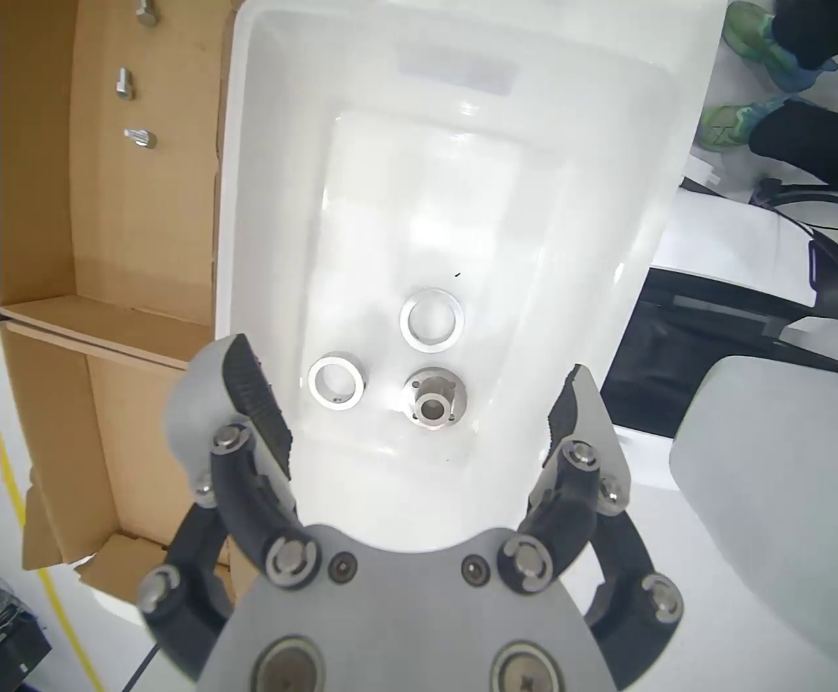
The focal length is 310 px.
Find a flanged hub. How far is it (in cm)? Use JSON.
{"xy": [452, 396], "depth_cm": 25.4}
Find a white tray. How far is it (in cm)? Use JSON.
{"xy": [274, 164], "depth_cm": 23.3}
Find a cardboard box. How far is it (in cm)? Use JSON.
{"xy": [131, 215], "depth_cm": 26.0}
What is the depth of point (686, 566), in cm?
108.5
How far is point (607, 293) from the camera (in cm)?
23.4
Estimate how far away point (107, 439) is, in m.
0.341
